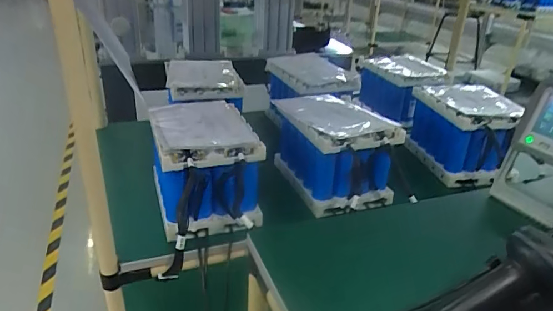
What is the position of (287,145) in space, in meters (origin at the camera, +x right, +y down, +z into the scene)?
(0.025, -0.022, 0.982)

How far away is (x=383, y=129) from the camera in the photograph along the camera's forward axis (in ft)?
2.693

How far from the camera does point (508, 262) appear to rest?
15.48 inches

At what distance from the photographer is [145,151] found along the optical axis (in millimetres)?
1226

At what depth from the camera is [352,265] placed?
700 millimetres

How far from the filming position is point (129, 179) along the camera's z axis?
4.291 ft

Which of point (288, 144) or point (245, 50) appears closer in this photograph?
point (288, 144)

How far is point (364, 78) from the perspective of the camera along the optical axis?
123.1 cm

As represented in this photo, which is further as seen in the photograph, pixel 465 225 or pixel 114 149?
pixel 114 149

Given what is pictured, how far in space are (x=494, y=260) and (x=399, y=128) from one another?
1.442 feet

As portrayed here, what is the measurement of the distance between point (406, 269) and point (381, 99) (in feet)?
2.012

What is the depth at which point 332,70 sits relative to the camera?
116.5 cm

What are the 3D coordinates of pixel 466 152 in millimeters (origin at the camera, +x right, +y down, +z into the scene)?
(416, -7, 945)

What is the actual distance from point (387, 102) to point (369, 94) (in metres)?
0.063

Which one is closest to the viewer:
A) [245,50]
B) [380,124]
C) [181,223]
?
[181,223]

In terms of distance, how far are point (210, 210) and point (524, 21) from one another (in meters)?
2.413

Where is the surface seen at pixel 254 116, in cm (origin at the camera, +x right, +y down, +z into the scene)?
(-7.2, -12.5, 137.6)

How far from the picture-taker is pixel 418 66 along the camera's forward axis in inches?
45.96

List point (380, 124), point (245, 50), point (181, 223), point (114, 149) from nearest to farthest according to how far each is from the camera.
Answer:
point (181, 223), point (380, 124), point (114, 149), point (245, 50)

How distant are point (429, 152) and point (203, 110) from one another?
537 mm

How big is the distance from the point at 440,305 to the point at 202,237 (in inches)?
19.05

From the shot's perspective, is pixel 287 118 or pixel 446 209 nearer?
pixel 446 209

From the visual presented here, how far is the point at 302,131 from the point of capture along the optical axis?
0.891 metres
